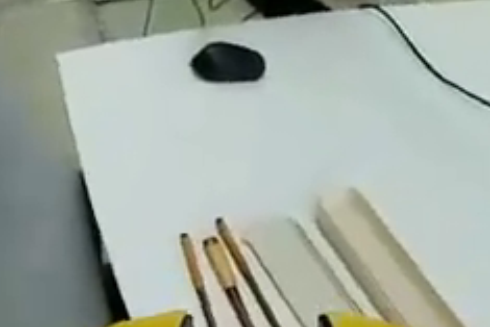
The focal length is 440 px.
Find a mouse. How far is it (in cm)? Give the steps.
Location: (228, 63)
Edge pixels: (190, 62), (263, 62)
Size in pixels = 263 - 190 = 73 px
Real size ≈ 9.9 cm
Depth = focal length · real size / size in pixels = 440 · 9.9 / 73 = 59.7 cm
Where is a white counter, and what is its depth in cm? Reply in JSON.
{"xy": [476, 194], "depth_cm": 49.7}
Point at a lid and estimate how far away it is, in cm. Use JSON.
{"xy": [397, 282], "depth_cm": 38.5}
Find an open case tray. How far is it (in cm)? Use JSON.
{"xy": [292, 267], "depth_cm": 39.7}
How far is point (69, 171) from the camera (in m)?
0.441
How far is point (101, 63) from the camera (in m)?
0.581
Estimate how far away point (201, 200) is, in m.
0.442
